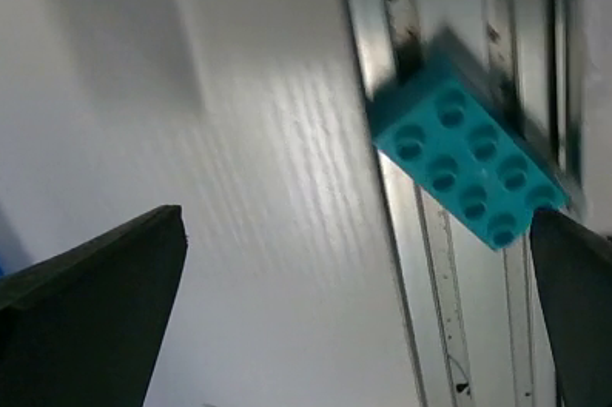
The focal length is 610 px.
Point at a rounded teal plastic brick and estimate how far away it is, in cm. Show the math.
Pixel: (432, 122)
Edges: (429, 191), (500, 120)
Size in pixels = sqrt((500 - 429)**2 + (191 - 120)**2) = 100 px
Real size ~ 3.1 cm
Depth = focal length * real size / size in pixels = 610 * 3.1 / 100 = 18.9 cm
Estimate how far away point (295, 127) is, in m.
0.179
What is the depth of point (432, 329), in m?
0.250
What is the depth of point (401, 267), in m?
0.234
